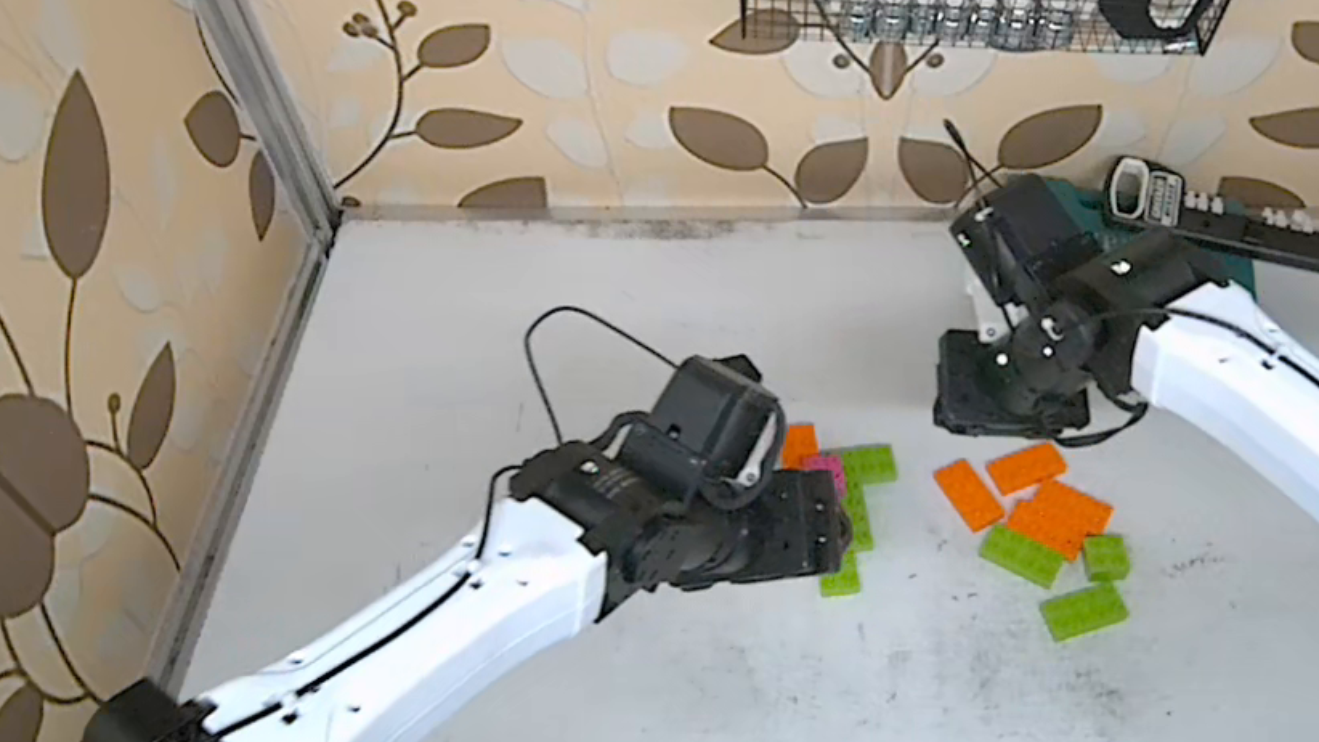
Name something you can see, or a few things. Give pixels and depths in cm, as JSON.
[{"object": "socket rail on case", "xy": [1138, 191], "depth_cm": 116.1}]
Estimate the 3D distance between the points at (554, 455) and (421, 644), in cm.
13.7
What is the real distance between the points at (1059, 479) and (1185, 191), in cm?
33.3
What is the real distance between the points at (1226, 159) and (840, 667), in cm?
65.7
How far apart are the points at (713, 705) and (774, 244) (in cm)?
48.8
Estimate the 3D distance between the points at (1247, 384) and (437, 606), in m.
0.390
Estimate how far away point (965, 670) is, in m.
0.924
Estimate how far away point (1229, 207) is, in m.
1.163
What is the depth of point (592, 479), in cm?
59.8
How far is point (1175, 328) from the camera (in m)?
0.597
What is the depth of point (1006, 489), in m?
1.023
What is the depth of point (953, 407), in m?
0.779
